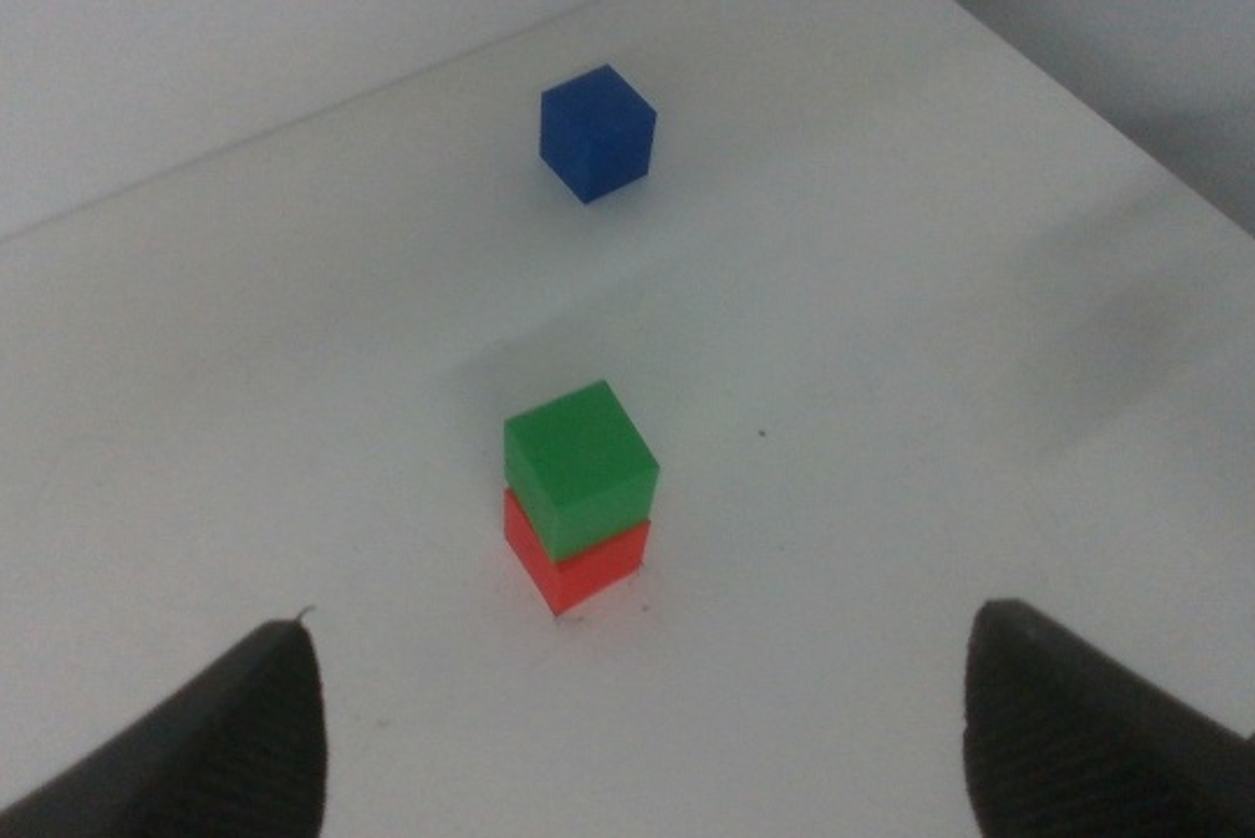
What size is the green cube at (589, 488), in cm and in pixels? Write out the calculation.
Real size ~ 6.5 cm
Endpoints: (548, 405), (613, 535)
Size in the image = sqrt((613 - 548)**2 + (535 - 405)**2) = 145 px
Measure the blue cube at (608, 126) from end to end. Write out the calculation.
Real size ~ 7.7 cm
Endpoints: (542, 158), (650, 107)
Size in the image = sqrt((650 - 542)**2 + (158 - 107)**2) = 119 px
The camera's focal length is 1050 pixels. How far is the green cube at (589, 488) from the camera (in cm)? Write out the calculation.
Distance = focal length * real size / size in the image = 1050 * 6.5 / 145 = 47.1 cm
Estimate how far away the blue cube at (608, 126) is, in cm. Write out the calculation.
Distance = focal length * real size / size in the image = 1050 * 7.7 / 119 = 67.9 cm
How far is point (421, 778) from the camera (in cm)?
46.9
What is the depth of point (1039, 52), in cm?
90.7
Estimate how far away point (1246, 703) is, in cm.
50.8
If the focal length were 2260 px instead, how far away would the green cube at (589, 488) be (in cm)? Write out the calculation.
Distance = focal length * real size / size in the image = 2260 * 6.5 / 145 = 101.3 cm
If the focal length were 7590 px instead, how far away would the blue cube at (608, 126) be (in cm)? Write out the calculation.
Distance = focal length * real size / size in the image = 7590 * 7.7 / 119 = 491.1 cm
